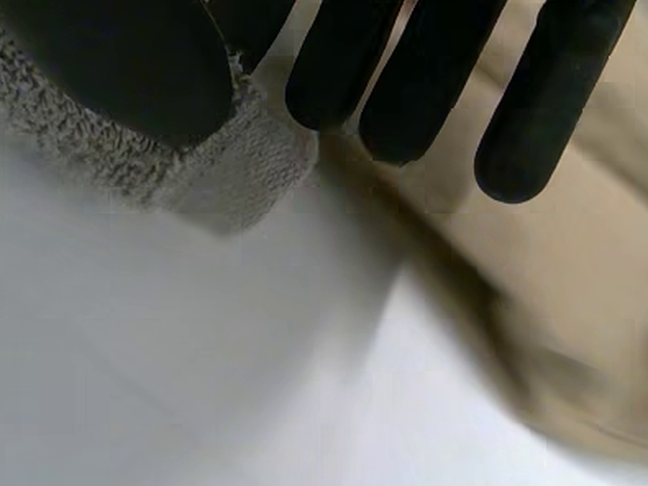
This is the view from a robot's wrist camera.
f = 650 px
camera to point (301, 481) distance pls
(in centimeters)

Roughly 15.4 centimeters.

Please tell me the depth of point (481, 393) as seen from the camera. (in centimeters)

Roughly 20.2 centimeters.

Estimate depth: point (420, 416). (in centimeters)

Roughly 18.6 centimeters.

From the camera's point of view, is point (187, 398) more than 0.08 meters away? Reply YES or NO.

YES.

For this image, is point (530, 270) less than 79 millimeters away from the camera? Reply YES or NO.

NO.

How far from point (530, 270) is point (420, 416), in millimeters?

Roughly 52 millimeters.

